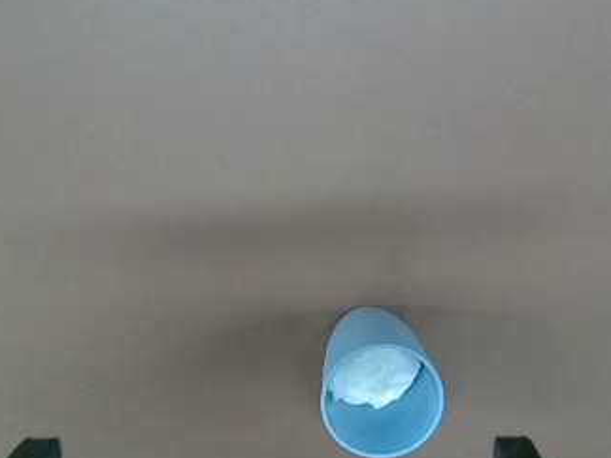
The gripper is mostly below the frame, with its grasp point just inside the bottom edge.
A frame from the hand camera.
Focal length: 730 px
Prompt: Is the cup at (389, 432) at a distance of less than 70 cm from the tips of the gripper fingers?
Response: yes

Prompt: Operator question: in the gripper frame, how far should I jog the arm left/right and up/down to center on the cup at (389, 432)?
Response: right by 5.3 cm / down by 14.2 cm

